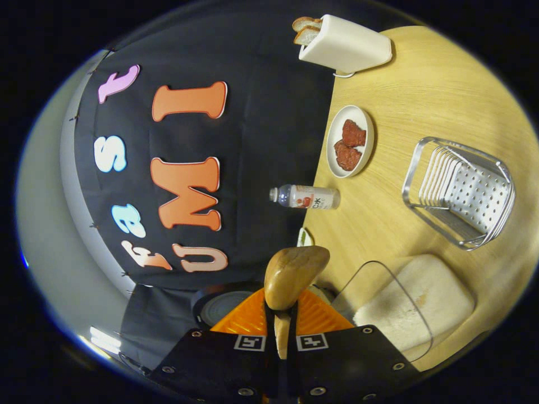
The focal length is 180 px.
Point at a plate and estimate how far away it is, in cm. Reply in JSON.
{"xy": [336, 134], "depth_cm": 45.5}
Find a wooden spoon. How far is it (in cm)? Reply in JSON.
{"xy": [292, 275], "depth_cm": 9.5}
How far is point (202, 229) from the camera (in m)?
0.768
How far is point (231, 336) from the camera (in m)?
0.061
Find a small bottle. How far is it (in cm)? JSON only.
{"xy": [306, 197], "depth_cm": 43.8}
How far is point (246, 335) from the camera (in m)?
0.065
